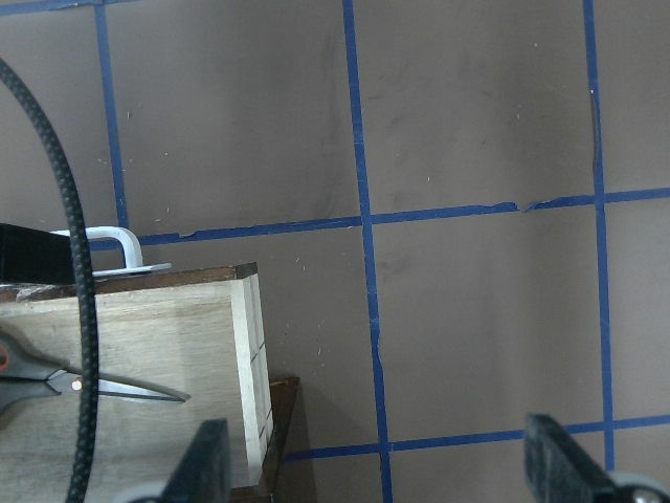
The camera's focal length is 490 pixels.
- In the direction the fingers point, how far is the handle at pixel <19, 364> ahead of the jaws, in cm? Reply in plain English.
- The gripper's remaining advance to be level with the handle at pixel <19, 364> is 15.8 cm.
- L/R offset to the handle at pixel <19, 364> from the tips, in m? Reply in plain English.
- The TCP must translate sideways to align with the handle at pixel <19, 364>, by 0.226 m left.
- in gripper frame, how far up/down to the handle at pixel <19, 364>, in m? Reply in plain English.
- In the gripper's own frame, the vertical correction needed to align with the handle at pixel <19, 364> is 0.033 m down.
